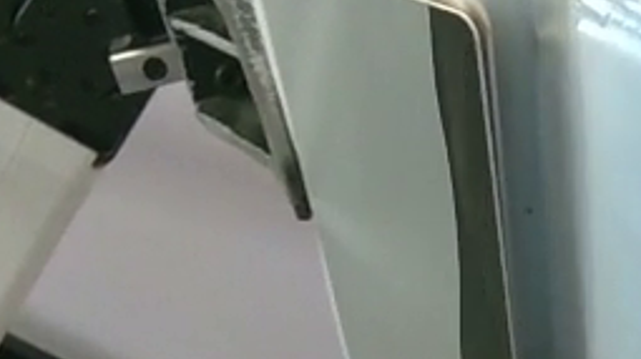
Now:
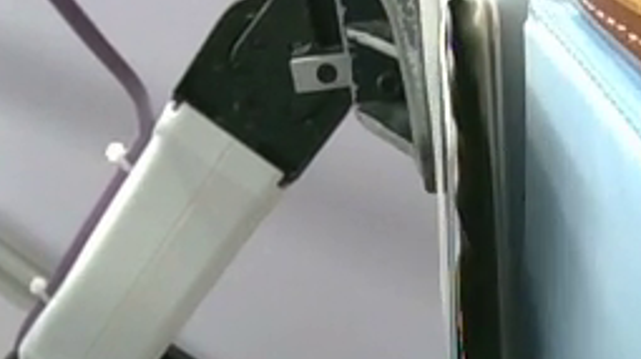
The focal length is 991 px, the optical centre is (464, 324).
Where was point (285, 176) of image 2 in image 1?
[99, 156]
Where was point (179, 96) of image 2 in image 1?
out of view
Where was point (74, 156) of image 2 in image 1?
out of view
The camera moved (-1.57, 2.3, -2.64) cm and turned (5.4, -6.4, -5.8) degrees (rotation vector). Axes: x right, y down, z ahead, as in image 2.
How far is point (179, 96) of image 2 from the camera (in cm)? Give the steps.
In image 1: out of view, so can't triangulate
Estimated depth ≈ 36.9 cm
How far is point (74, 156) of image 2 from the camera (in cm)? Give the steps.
In image 1: out of view, so can't triangulate
Estimated depth ≈ 72.5 cm
